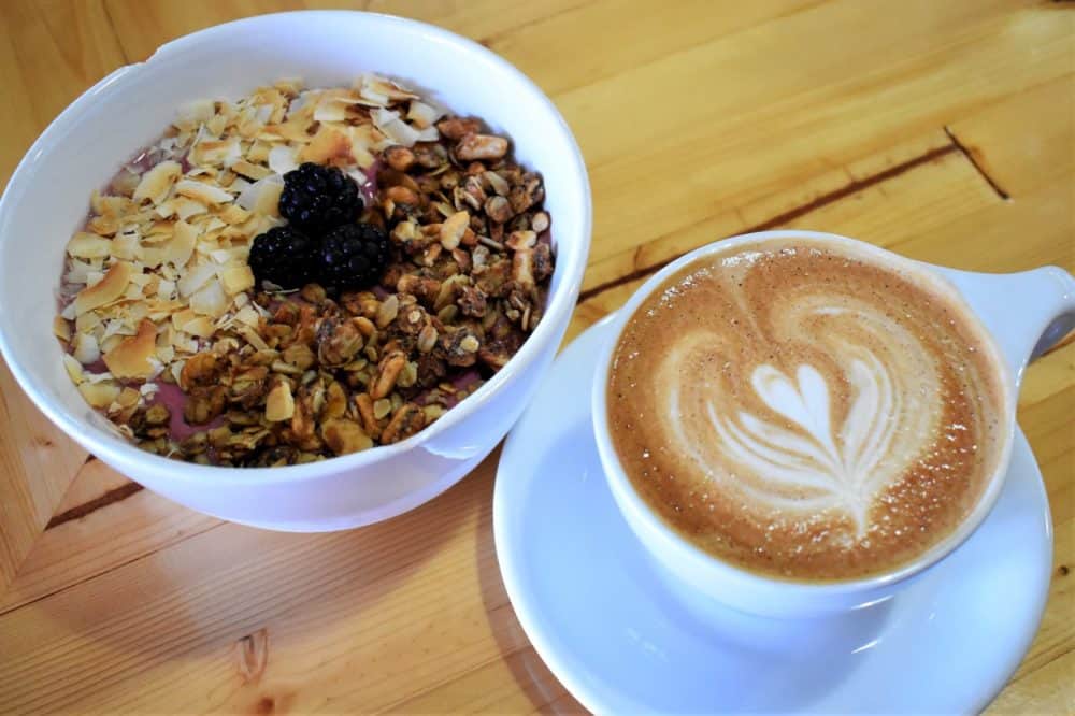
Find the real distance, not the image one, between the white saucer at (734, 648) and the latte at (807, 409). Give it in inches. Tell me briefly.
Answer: Looks like 2.6 inches.
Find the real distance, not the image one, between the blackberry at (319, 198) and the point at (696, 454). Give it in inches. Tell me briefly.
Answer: Looks like 5.3 inches.
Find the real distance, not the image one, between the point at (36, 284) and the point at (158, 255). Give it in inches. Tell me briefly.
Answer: Looks like 1.4 inches.
